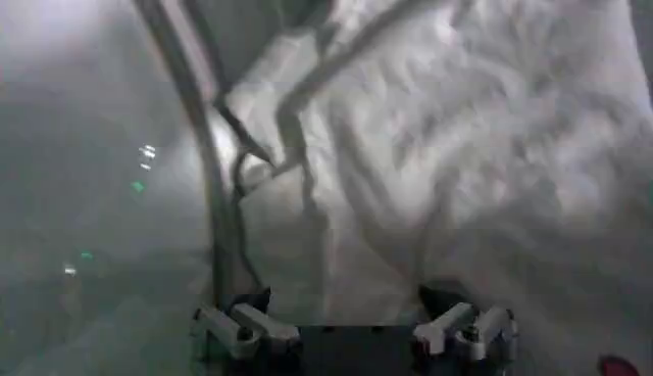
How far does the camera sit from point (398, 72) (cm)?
18.7 centimeters, roughly.

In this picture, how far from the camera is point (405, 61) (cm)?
About 18.6 centimeters from the camera.

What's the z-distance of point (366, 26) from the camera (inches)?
Somewhere near 6.9 inches.

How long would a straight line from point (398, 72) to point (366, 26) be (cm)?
About 3.0 centimeters, straight-line.

